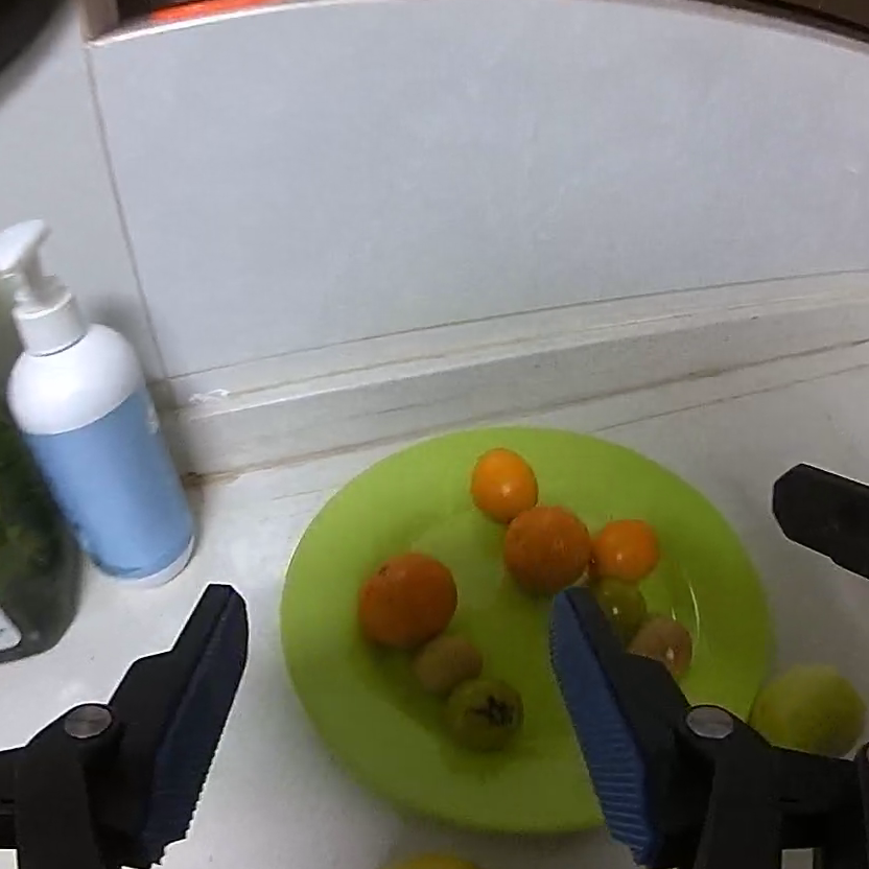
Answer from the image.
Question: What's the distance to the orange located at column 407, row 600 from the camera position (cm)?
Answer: The camera is 25 centimeters from the orange located at column 407, row 600.

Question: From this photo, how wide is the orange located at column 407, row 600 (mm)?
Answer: 41 millimeters wide.

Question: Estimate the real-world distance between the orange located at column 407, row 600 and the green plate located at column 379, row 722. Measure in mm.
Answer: They're about 51 millimeters apart.

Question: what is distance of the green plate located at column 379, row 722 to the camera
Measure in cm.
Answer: About 23 centimeters from the camera.

